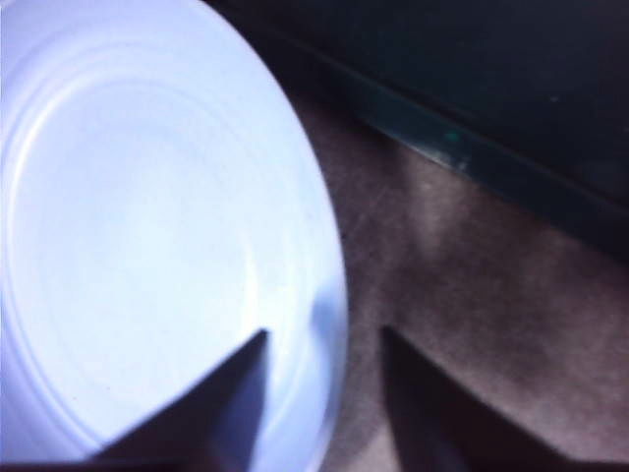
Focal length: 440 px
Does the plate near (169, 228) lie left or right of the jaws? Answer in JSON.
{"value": "left"}

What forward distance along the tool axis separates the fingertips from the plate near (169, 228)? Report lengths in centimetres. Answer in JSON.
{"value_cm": 2.9}

